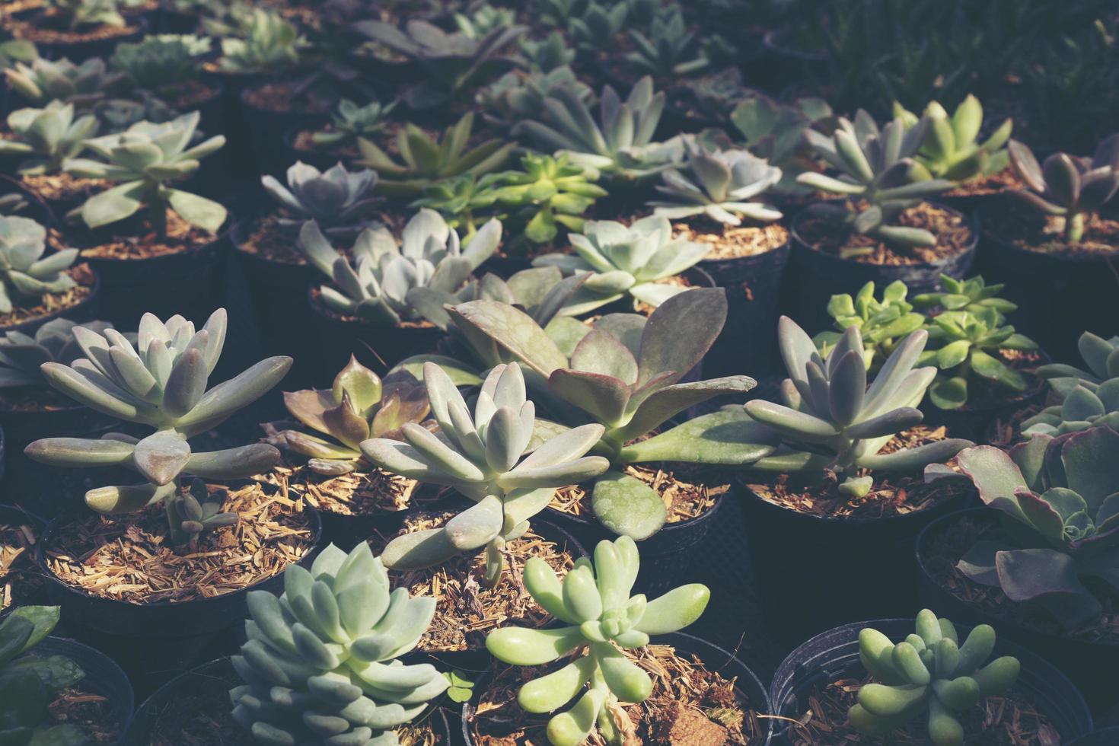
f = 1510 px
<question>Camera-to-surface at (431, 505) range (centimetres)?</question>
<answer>65.3</answer>
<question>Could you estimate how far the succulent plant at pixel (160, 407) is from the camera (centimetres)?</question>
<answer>60.4</answer>
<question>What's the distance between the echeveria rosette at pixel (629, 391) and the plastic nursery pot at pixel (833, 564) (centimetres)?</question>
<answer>11.8</answer>
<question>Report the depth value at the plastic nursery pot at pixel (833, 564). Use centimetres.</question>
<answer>65.0</answer>
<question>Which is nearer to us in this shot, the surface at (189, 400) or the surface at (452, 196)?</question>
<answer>surface at (189, 400)</answer>
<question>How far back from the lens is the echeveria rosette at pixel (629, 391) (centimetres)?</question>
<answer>62.7</answer>
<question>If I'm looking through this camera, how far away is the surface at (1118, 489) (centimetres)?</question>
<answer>59.5</answer>
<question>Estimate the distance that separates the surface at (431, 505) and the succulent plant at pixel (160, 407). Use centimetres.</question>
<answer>12.3</answer>
